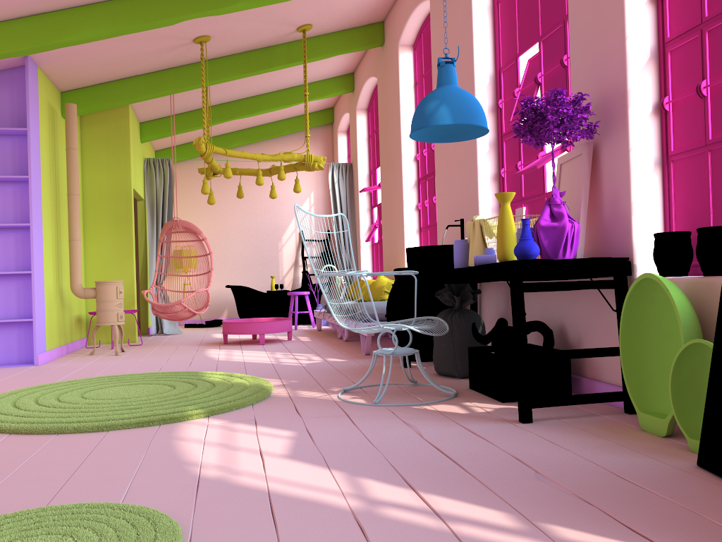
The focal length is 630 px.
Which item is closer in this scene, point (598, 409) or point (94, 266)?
point (598, 409)

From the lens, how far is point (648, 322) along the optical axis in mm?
3014

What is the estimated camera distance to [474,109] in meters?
3.97

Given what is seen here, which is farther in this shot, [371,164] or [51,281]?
[371,164]

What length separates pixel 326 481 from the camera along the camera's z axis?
2310mm

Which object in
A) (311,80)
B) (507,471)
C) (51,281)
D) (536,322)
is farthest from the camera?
(311,80)

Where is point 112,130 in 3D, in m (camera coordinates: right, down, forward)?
(-3.34, -1.98, 8.40)

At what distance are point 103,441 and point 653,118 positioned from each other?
3.27 metres

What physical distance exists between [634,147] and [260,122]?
925 centimetres

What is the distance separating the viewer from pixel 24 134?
6345 mm

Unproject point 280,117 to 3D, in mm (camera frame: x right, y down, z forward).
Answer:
(-1514, -3012, 11728)

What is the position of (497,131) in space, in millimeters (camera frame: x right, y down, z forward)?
(1169, -1255, 5357)

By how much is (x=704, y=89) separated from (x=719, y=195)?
0.52 m

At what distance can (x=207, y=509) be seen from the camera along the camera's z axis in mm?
2064

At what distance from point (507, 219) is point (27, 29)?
460 cm

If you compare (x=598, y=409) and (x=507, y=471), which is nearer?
(x=507, y=471)

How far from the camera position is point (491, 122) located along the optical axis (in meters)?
5.35

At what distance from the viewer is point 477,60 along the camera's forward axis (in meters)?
5.33

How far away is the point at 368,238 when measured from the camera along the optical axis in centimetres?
999

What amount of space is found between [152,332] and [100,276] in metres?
1.39

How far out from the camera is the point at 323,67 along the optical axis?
30.9 ft

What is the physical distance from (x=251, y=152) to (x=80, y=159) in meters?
4.17

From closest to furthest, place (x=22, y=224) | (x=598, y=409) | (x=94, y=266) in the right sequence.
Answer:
(x=598, y=409)
(x=22, y=224)
(x=94, y=266)
